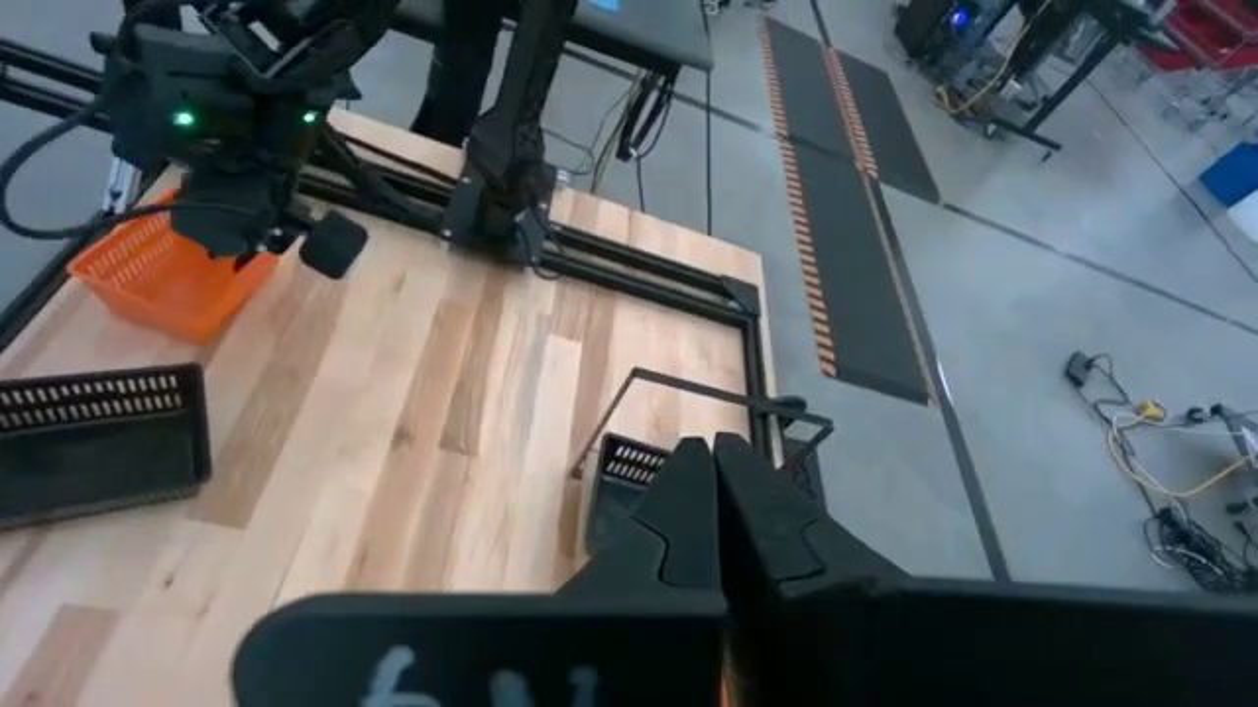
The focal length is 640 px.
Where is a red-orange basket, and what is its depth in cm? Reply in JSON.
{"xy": [177, 291], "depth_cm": 61.7}
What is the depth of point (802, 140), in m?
3.267
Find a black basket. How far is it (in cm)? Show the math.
Location: (103, 431)
Edge pixels: (94, 373), (107, 510)
Size in the image = sqrt((107 - 94)^2 + (510 - 373)^2) = 138 px
Real size ≈ 11.0 cm
Depth = focal length * real size / size in the image = 640 * 11.0 / 138 = 51.0 cm
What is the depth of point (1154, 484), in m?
2.583
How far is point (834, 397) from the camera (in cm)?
218.4
